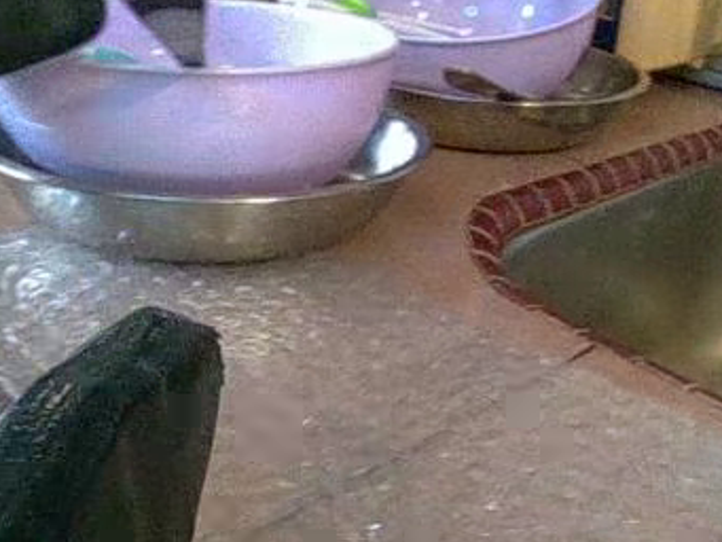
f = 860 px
(1) Could you estimate how far the bowls seen at 193,94 is from the camera? [inches]
Solution: 10.1
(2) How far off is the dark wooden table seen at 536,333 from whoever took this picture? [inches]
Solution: Not in view
